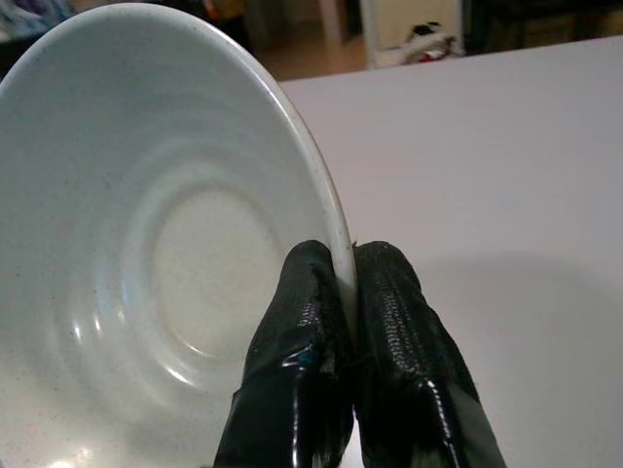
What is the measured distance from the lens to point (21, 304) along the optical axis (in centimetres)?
15.3

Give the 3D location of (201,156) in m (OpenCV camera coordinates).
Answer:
(-0.037, -0.025, 0.134)

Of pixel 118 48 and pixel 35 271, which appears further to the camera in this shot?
pixel 35 271

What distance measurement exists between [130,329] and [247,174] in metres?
0.084

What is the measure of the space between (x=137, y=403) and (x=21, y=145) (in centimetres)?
10.3

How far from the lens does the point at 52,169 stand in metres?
0.144

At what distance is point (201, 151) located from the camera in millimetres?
133

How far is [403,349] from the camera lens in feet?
0.200

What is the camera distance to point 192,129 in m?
0.129

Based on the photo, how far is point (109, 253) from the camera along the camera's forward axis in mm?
158

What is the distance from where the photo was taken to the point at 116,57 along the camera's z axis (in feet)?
0.377

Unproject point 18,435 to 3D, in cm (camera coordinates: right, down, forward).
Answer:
(-10.8, 7.5, 14.5)

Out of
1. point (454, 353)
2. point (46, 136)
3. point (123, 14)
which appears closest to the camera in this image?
point (454, 353)

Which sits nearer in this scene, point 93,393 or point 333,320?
point 333,320

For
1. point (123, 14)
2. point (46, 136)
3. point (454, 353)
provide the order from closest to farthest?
1. point (454, 353)
2. point (123, 14)
3. point (46, 136)

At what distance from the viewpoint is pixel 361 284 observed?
7.6 centimetres

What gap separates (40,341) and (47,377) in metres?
0.014

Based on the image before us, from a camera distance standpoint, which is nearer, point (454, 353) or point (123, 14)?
point (454, 353)

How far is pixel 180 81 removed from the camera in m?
0.115

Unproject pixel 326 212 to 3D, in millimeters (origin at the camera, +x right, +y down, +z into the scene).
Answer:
(3, -4, 80)

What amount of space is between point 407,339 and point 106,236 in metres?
0.136

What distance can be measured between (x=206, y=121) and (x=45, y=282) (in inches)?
3.81

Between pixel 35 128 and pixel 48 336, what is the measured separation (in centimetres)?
8.1
